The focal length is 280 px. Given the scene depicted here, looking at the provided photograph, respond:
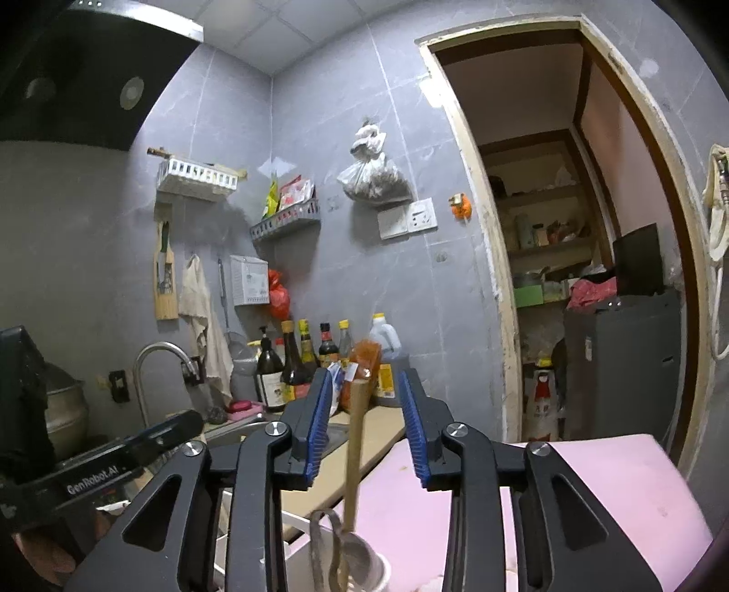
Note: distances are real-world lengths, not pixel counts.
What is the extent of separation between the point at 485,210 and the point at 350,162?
1.535 feet

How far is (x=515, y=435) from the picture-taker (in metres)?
0.64

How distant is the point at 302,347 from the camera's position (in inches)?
32.21

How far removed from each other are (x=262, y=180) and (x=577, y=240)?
1938 millimetres

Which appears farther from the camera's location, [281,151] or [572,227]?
[572,227]

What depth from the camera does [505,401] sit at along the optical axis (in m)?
0.65

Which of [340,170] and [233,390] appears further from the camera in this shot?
[340,170]

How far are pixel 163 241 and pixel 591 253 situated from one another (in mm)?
2296

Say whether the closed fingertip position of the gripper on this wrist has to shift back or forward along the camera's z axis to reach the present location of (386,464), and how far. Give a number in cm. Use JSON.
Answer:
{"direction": "forward", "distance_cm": 28.3}

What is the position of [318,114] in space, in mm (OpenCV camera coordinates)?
(-170, -755, 921)

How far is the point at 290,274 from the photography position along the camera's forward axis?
1.00m

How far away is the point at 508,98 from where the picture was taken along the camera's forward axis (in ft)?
4.50

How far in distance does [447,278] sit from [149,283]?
816mm

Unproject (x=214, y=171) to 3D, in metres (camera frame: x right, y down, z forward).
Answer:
(-0.441, -0.398, 0.691)

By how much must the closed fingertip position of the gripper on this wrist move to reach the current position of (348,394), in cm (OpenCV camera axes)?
(-3.6, 19.8, 57.7)

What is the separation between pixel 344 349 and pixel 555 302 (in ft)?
5.04

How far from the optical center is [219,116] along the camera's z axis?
0.82 meters

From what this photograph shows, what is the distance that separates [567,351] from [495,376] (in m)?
0.88

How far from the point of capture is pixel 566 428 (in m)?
1.17

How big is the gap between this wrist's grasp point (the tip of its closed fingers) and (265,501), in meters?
0.08

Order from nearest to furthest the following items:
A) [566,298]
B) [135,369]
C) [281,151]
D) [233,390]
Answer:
[135,369]
[233,390]
[281,151]
[566,298]

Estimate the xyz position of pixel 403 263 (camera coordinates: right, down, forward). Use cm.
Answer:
(11.9, -11.4, 78.1)

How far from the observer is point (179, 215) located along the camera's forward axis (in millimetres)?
700

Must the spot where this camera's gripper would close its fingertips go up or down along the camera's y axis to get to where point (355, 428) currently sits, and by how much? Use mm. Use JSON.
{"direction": "down", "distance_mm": 27}

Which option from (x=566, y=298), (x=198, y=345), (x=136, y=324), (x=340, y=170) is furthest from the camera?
(x=566, y=298)

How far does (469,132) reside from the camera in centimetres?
69.5

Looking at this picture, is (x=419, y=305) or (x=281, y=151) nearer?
(x=419, y=305)
